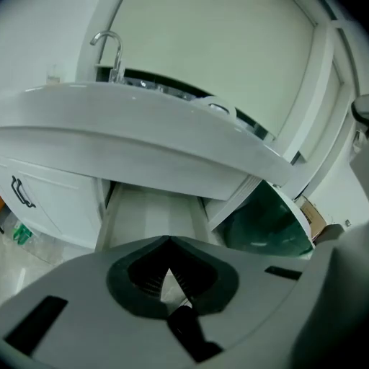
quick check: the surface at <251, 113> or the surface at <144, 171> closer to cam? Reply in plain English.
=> The surface at <144, 171> is nearer the lens.
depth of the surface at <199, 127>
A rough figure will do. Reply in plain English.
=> Maybe 5 inches.
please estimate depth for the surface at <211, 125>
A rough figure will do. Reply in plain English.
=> I'd estimate 5 inches.
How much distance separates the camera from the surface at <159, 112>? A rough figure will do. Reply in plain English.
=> 4 inches or so.
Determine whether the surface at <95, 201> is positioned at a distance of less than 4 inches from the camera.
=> no
